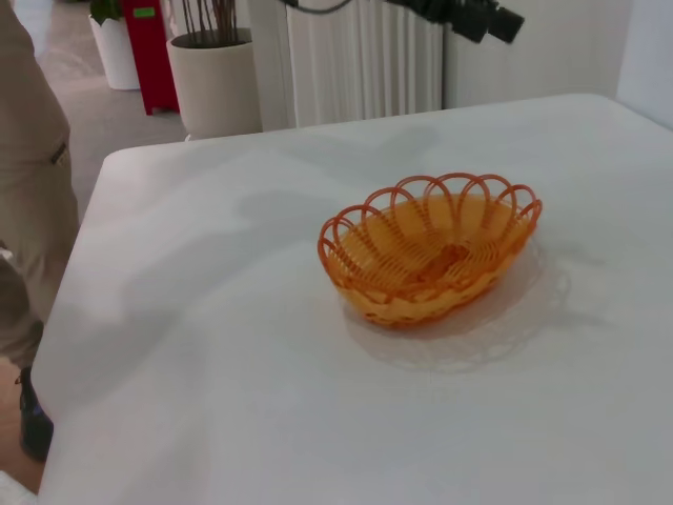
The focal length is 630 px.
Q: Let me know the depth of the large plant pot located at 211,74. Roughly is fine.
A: Approx. 2145 millimetres.
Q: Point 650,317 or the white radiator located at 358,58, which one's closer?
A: Point 650,317.
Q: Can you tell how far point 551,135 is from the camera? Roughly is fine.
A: Approx. 680 millimetres.
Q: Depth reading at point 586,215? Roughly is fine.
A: Approx. 523 millimetres.
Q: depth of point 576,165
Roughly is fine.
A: Approx. 609 millimetres.
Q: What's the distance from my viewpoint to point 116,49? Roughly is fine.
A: Approx. 3100 millimetres.
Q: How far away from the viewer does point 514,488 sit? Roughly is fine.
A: Approx. 300 millimetres.
